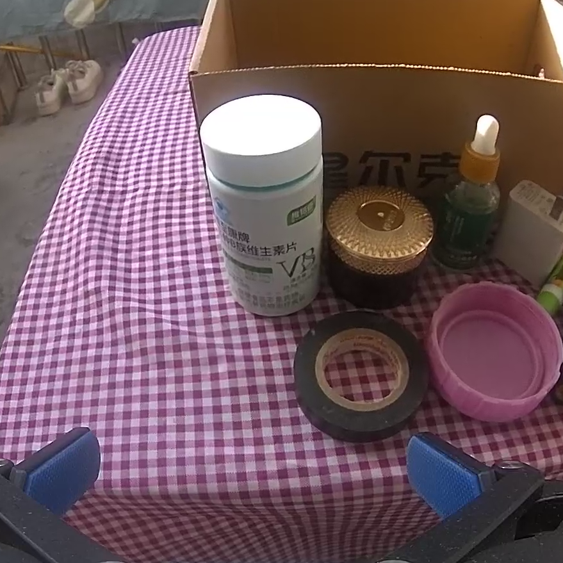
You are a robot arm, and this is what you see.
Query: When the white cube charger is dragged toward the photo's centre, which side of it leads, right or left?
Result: left
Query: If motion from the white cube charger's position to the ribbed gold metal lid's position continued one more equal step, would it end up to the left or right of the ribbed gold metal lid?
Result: left
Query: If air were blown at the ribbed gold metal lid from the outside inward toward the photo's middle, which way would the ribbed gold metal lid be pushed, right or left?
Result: left
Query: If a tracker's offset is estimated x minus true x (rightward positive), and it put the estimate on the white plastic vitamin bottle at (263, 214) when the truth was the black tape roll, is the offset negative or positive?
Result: negative
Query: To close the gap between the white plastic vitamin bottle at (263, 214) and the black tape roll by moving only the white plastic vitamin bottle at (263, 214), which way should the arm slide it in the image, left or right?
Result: right
